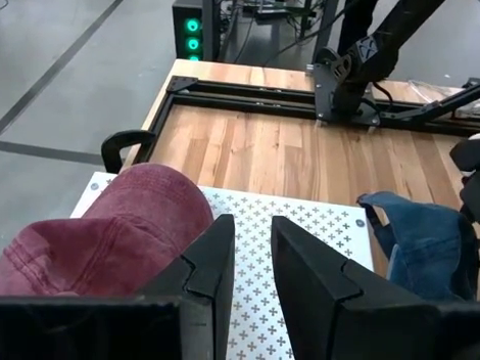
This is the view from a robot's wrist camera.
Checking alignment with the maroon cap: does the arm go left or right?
Pretty sure it's left.
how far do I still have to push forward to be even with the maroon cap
The maroon cap: 127mm.
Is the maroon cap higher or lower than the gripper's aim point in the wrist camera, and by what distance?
Target offset 89mm down.
